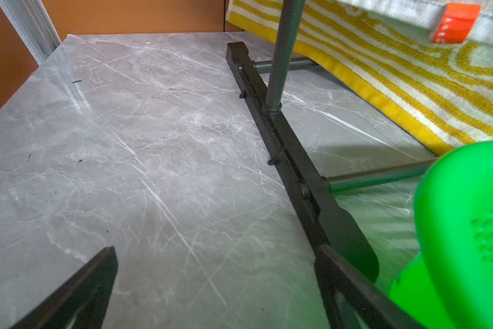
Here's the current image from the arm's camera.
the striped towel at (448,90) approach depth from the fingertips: 15.6cm.
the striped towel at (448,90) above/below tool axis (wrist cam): 3.3cm up.
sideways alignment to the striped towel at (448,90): 24.3cm right.
